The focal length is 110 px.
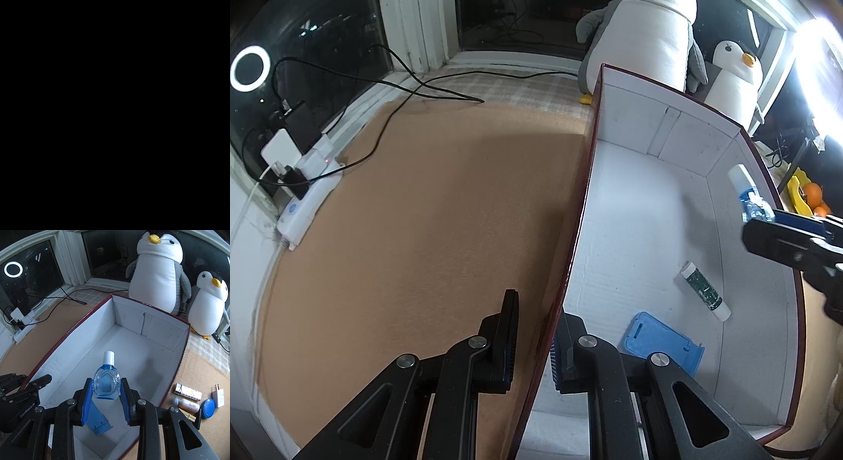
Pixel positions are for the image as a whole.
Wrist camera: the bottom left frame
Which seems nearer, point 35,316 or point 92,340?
point 92,340

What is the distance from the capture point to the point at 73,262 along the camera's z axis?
1.325ft

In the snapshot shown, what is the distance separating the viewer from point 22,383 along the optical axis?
129 millimetres

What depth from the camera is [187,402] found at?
0.166 meters

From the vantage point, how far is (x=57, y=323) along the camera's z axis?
348mm

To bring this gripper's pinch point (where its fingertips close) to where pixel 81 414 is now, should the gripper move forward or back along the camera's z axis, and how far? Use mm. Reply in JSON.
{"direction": "back", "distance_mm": 64}

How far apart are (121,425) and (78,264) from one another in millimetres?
649

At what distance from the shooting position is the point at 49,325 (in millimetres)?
347

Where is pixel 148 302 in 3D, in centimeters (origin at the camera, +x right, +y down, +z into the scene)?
(9.8, -12.1, 28.7)

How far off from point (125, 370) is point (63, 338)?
14.6 cm

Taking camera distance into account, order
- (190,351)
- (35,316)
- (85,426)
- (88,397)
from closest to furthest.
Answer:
(88,397) < (85,426) < (190,351) < (35,316)

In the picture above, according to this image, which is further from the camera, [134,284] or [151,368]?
[134,284]

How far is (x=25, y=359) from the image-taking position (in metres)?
0.271

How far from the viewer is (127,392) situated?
8.9cm

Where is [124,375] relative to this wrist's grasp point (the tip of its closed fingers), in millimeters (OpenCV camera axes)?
(31, 20, 104)

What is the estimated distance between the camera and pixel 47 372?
17.0 cm

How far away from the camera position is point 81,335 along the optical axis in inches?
8.48

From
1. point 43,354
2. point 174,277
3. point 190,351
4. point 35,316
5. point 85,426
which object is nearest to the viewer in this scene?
point 85,426

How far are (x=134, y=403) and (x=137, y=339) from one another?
22.0 centimetres

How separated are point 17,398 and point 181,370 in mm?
324

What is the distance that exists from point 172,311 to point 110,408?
31.4 cm

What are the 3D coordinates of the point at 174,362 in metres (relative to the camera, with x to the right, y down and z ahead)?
(0.109, 0.029, 0.178)

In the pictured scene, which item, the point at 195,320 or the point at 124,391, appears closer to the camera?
the point at 124,391

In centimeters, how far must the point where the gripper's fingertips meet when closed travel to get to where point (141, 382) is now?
11.9

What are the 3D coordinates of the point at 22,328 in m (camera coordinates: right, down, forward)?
(-0.368, -0.075, 0.317)

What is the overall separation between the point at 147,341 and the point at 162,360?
0.064 meters

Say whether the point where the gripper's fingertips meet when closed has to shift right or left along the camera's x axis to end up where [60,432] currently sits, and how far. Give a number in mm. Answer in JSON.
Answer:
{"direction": "left", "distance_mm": 21}
